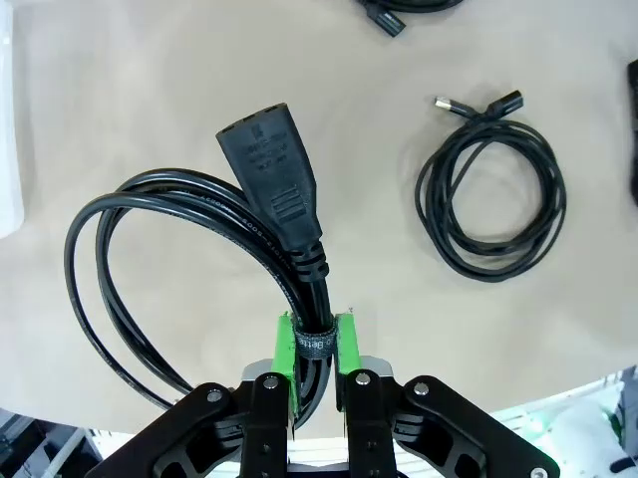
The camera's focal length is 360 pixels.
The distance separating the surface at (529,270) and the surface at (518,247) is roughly 3.3 centimeters.
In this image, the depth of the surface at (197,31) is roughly 26.4 centimeters.
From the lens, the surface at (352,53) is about 26.5 centimeters away.
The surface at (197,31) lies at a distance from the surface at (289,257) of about 25.5 centimeters.
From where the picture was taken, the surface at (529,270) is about 30.2 centimeters away.
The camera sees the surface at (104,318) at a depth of 33.1 centimeters.
